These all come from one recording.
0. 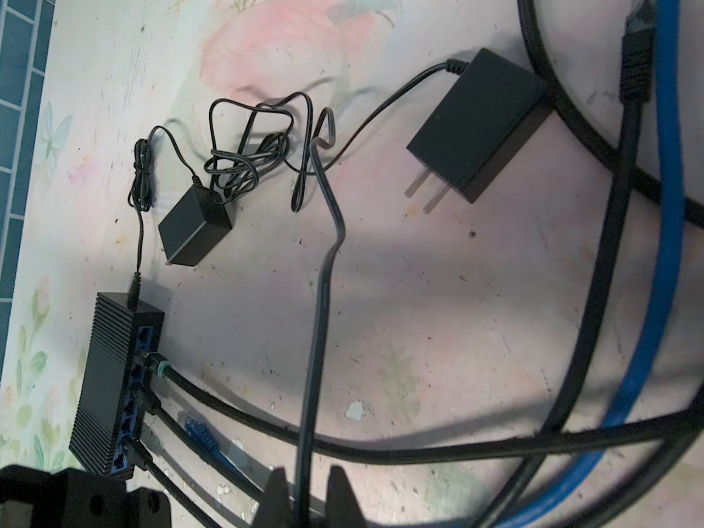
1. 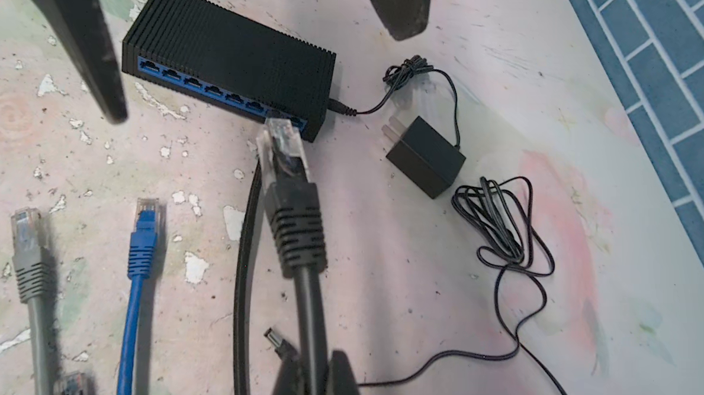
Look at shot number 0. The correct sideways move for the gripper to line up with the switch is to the left.
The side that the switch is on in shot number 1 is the left.
